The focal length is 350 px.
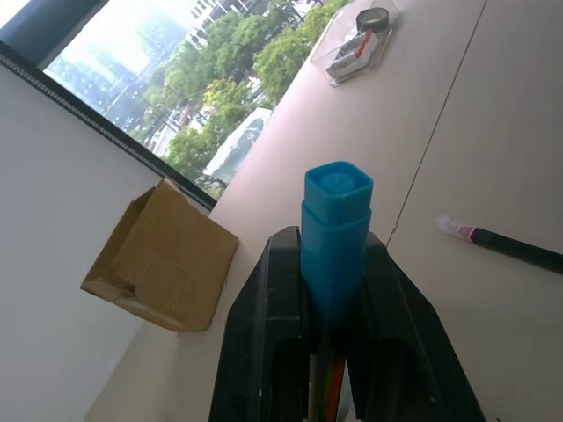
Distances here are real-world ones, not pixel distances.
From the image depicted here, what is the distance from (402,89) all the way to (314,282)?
40.4cm

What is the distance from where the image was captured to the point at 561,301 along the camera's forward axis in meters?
0.19

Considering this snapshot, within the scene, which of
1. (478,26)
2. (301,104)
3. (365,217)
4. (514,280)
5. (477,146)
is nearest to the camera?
(365,217)

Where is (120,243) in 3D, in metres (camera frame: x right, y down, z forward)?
(-0.201, 0.039, 0.431)

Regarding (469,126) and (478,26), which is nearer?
(469,126)

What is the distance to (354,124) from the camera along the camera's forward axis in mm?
437

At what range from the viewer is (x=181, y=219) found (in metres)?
0.41

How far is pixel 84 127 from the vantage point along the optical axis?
0.71m

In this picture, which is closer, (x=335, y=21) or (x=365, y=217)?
(x=365, y=217)

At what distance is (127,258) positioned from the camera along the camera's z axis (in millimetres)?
359

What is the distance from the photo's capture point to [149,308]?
1.193 feet

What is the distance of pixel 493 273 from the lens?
0.713 feet

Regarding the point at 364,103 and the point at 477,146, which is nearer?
the point at 477,146

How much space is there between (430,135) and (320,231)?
0.31m

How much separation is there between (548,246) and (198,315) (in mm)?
334

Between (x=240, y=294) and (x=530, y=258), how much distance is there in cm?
21.1

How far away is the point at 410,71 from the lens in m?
0.42

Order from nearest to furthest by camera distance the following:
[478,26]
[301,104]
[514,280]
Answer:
[514,280]
[478,26]
[301,104]

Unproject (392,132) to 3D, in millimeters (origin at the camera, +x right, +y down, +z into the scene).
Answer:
(120, -86, 372)

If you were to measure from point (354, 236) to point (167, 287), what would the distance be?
35.9cm

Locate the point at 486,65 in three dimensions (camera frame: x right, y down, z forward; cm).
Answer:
(20.0, -14.3, 33.4)

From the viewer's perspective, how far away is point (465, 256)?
23.6cm
